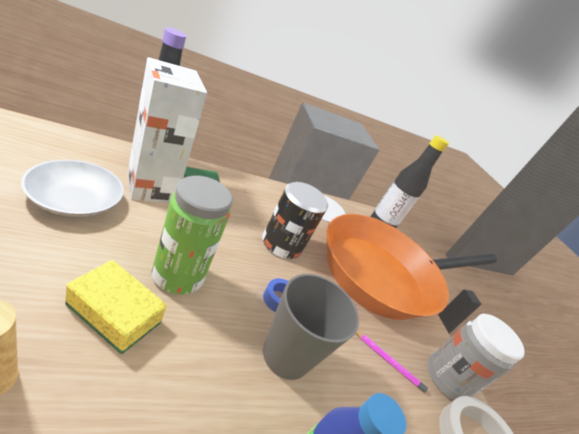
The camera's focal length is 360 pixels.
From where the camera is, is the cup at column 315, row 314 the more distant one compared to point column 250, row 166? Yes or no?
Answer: no
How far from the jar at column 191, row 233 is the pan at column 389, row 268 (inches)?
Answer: 16.8
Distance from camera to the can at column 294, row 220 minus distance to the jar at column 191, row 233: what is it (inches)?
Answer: 5.9
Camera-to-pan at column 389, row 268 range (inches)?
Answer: 26.9
